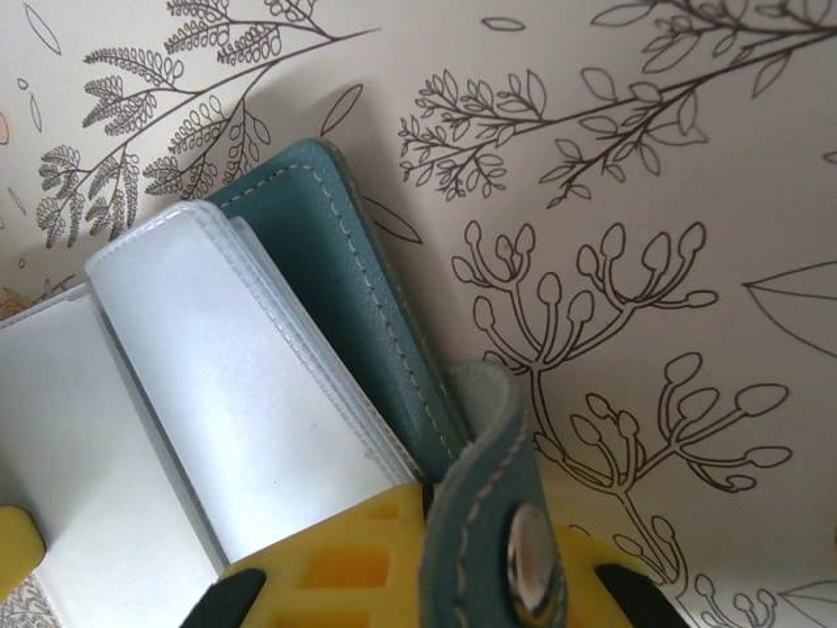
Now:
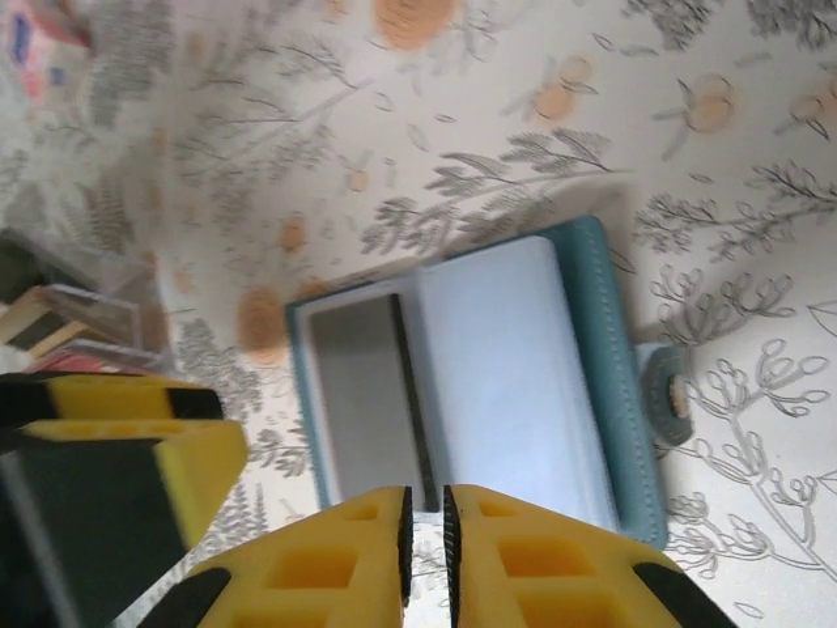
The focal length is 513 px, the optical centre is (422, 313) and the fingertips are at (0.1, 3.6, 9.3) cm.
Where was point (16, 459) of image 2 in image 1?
out of view
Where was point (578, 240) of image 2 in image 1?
[305, 190]
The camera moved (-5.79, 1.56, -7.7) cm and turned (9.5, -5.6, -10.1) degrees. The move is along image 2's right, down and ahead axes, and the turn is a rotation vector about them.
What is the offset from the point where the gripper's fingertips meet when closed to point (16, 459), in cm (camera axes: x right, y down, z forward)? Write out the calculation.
Match in image 1: out of view, so can't triangulate
Depth ≈ 12.5 cm
Right of the camera ≈ -10.1 cm
Down from the camera ≈ 3.6 cm
Offset = (right, down, depth) − fingertips = (-10.1, 3.6, 12.5) − (0.1, 3.6, 9.3) = (-10.2, 0.0, 3.2) cm
If I closed now, would that point be between the fingertips? no
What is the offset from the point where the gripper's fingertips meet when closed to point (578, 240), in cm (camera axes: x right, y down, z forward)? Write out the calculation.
Match in image 1: (305, 190)
Lens distortion: small
With the camera's turn undone = (305, 190) rotated by (-9.5, 5.6, 10.1) degrees = (374, 265)
Shift in x = 374 − 578 = -204 px
Pixels from centre = 374 − 422 = -48 px
Depth = (focal length × move right − pixels from centre × move ahead) ÷ shift = (513 × (-5.79) − (-48) × (-7.7)) ÷ (-204) = (-2970.27 − 369.6) ÷ (-204) = -3339.87 ÷ (-204) = 16.4 cm
Right of the camera = (x − centre x) × depth ÷ focal length = (578 − 422) × 16.4 ÷ 513 = 5.0 cm
Down from the camera = (y − centre y) × depth ÷ focal length = (240 − 313) × 16.4 ÷ 513 = -2.3 cm
Offset = (right, down, depth) − fingertips = (5.0, -2.3, 16.4) − (0.1, 3.6, 9.3) = (4.9, -5.9, 7.1) cm
If I closed now, would that point be between the fingertips? no
